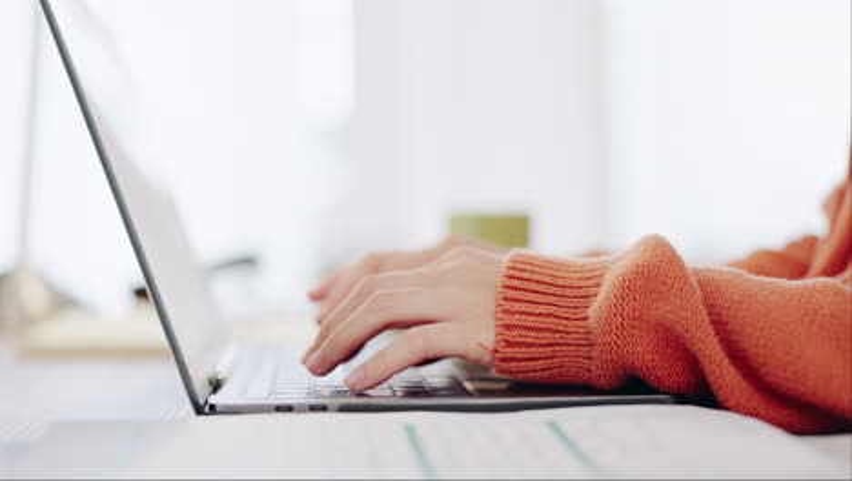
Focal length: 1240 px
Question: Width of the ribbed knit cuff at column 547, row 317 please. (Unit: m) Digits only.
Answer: 0.080

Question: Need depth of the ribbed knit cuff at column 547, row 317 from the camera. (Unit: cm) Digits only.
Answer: 81.3

